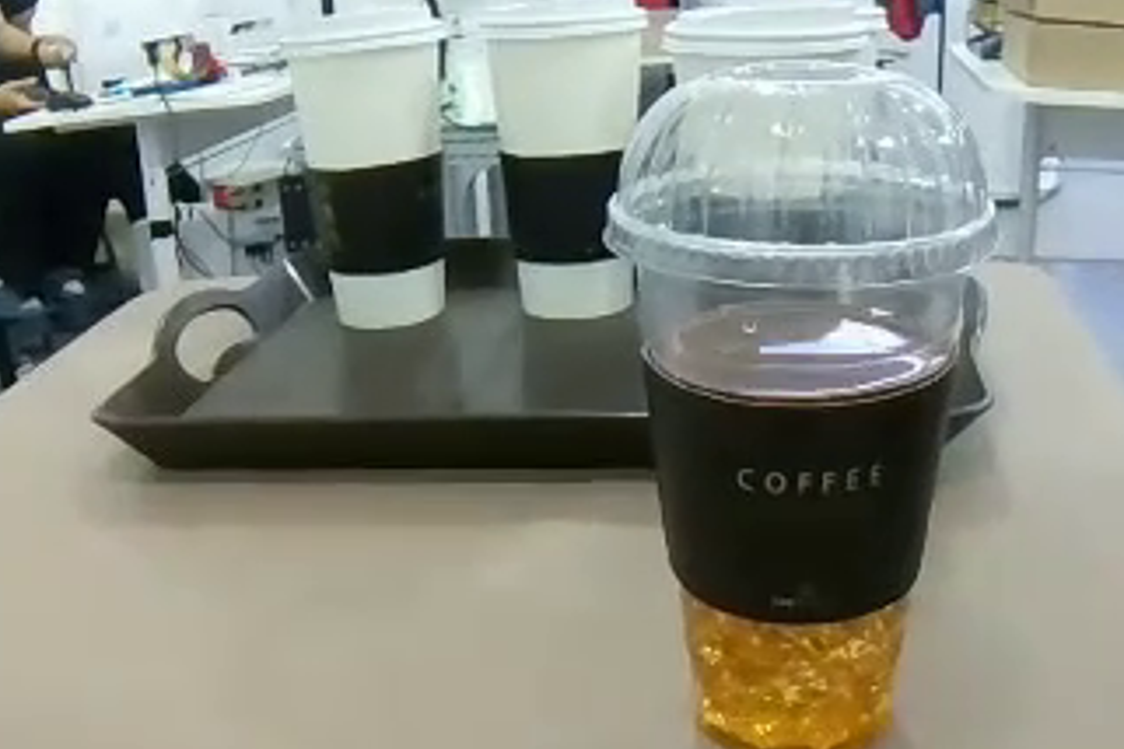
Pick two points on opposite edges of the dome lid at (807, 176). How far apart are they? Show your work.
Real size ≈ 8.2 cm
Edges: (625, 176), (985, 176)
Size in pixels = 985 − 625 = 360 px
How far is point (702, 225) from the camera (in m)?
0.269
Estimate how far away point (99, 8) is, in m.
1.999
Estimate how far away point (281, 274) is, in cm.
71.6
